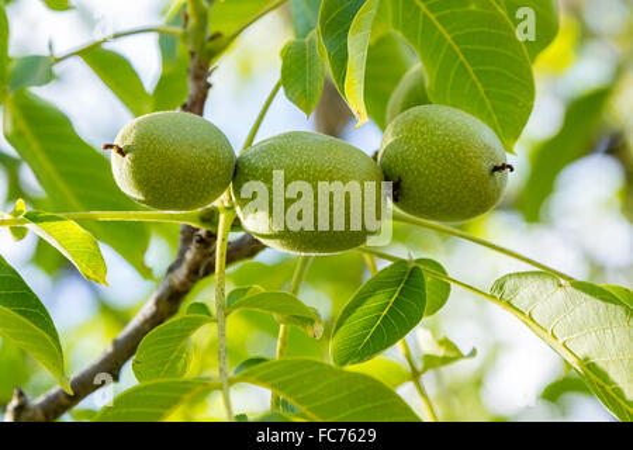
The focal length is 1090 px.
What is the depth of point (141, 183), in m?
0.356
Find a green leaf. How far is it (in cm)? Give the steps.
Location: (329, 391)
Opposite edges: (244, 371), (418, 418)
Size in pixels = √((418 − 244)² + (418 − 371)²) = 180 px
Physical size ≈ 5.1 cm
Distance = focal length × physical size ÷ size in pixels = 1090 × 5.1 ÷ 180 = 30.9 cm
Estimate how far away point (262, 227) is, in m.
0.366
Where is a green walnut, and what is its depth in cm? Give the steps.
Location: (308, 193)
Opposite edges: (234, 180), (381, 207)
Size in pixels = √((381 − 234)² + (207 − 180)²) = 149 px
Physical size ≈ 5.0 cm
Distance = focal length × physical size ÷ size in pixels = 1090 × 5.0 ÷ 149 = 36.6 cm
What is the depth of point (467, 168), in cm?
37.1
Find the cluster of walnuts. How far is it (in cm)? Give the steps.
Location: (407, 159)
Opposite edges: (114, 170), (505, 165)
Size in pixels = √((505 − 114)² + (170 − 165)²) = 391 px
Physical size ≈ 13.1 cm
Distance = focal length × physical size ÷ size in pixels = 1090 × 13.1 ÷ 391 = 36.5 cm
